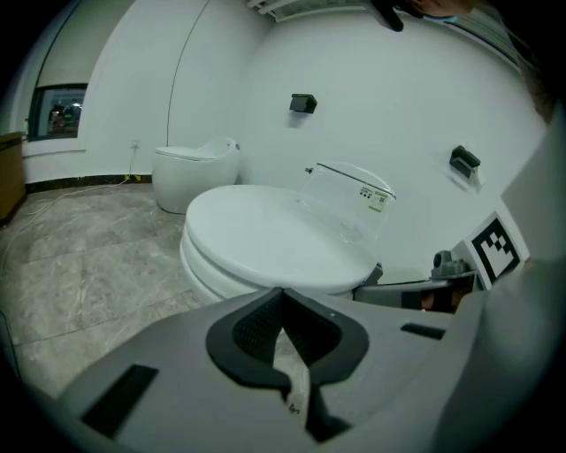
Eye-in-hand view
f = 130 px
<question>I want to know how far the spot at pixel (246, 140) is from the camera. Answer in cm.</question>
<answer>Roughly 120.1 centimeters from the viewpoint.</answer>
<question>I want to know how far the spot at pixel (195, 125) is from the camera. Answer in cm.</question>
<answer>Roughly 113.1 centimeters from the viewpoint.</answer>
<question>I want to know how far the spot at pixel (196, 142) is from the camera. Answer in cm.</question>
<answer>Roughly 124.5 centimeters from the viewpoint.</answer>
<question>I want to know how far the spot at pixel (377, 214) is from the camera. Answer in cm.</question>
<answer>Roughly 44.2 centimeters from the viewpoint.</answer>
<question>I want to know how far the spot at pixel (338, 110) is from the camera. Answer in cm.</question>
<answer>Roughly 72.9 centimeters from the viewpoint.</answer>
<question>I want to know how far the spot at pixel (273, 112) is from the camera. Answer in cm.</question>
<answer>Roughly 99.9 centimeters from the viewpoint.</answer>
